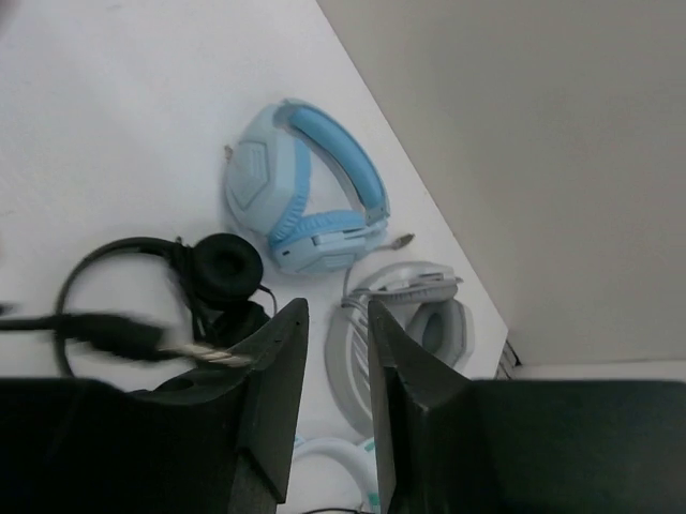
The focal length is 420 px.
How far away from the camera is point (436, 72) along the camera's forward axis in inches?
23.74

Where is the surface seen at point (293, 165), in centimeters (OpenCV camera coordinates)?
(-5.4, -8.1, 38.6)

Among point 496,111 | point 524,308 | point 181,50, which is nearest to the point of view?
point 181,50

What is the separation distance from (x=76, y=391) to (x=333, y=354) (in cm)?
45.0

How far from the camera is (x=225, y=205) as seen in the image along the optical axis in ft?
1.437

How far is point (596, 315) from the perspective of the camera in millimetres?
713

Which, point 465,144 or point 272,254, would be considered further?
point 465,144

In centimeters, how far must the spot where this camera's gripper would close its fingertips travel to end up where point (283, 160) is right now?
26.0

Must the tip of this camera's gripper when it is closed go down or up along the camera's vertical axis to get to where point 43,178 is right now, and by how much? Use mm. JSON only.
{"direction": "up", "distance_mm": 79}

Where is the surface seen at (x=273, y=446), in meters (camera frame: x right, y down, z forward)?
(-0.016, 0.040, 0.087)

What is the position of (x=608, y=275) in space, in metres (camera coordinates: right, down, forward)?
(0.406, 0.035, 0.662)

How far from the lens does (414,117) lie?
66.0cm

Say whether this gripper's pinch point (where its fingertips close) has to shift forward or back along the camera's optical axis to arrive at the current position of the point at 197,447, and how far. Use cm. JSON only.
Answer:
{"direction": "back", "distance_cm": 9.6}

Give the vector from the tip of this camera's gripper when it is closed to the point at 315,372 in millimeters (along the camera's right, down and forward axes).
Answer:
(-35, 114, 323)

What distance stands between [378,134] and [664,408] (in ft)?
2.165

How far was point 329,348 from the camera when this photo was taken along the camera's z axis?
479 millimetres

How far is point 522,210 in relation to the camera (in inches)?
26.18

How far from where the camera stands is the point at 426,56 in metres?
0.596

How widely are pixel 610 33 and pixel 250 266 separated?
1.593 ft

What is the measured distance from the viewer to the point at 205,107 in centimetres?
44.6

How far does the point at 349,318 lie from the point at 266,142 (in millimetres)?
205

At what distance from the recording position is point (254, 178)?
38.1 centimetres

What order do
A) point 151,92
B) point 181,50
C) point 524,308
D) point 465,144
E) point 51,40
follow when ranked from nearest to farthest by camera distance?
point 51,40 < point 151,92 < point 181,50 < point 465,144 < point 524,308

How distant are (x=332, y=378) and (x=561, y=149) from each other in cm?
43.9

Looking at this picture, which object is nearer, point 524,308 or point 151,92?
point 151,92

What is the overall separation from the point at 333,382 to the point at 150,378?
0.650ft
